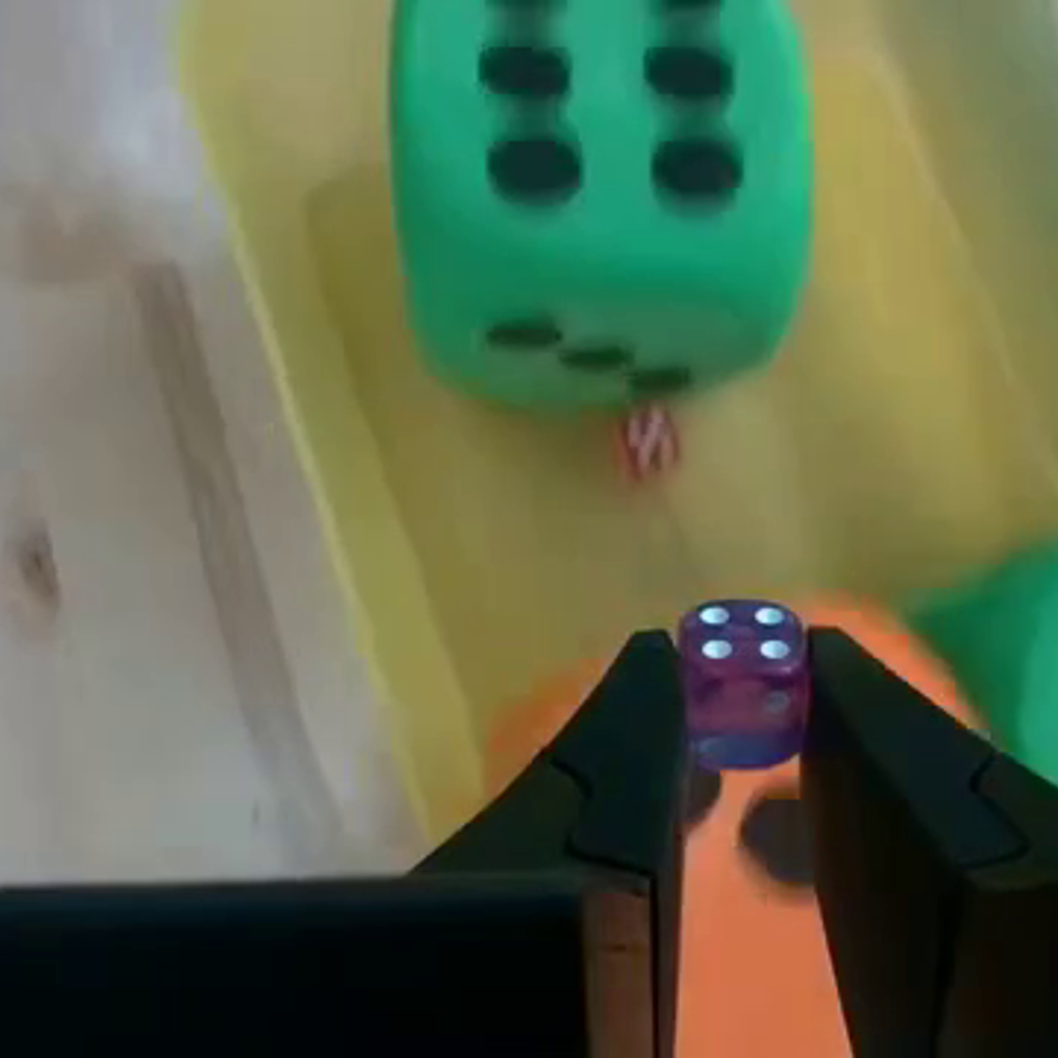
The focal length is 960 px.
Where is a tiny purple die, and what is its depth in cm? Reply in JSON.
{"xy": [742, 683], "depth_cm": 9.5}
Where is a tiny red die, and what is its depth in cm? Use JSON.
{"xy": [648, 442], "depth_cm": 24.0}
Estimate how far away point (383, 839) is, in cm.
21.8
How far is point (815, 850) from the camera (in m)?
0.092
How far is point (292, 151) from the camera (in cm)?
24.4
